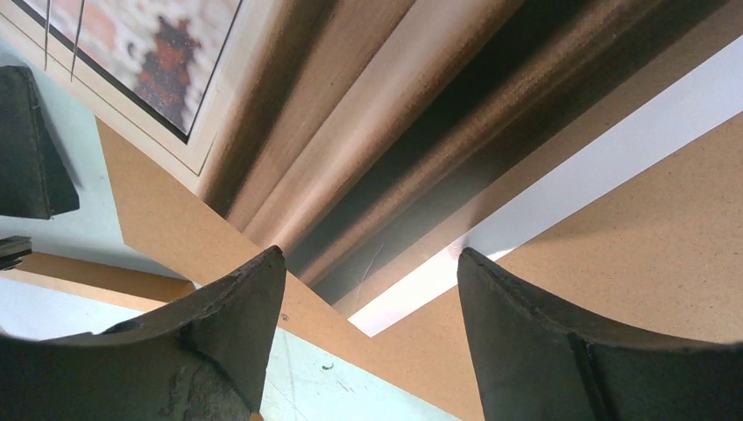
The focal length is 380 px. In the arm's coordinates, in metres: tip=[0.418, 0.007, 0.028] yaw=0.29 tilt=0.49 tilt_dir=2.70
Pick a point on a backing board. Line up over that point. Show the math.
Backing board: pixel (630, 245)
Where the gripper would land: (383, 233)
Offset right in the picture ≈ 0.088 m
Offset up in the picture ≈ 0.018 m (as if seen from straight overhead; perspective puts the point's pixel below the landing spot)
Picture right, in the arm's axes = (cos(yaw), sin(yaw)) = (cos(0.29), sin(0.29)) = (0.958, 0.286)
Picture up, in the arm's axes = (-sin(yaw), cos(yaw)) = (-0.286, 0.958)
Move = offset right × picture right + offset up × picture up = 0.088 × (0.958, 0.286) + 0.018 × (-0.286, 0.958) = (0.079, 0.042) m
Goal = tip + move = (0.418, 0.007) + (0.079, 0.042) = (0.497, 0.049) m
Length of the move = √(0.079² + 0.042²) = 0.089 m
Lined up to begin with (within 0.02 m)? 0.089 ≥ 0.02, so no
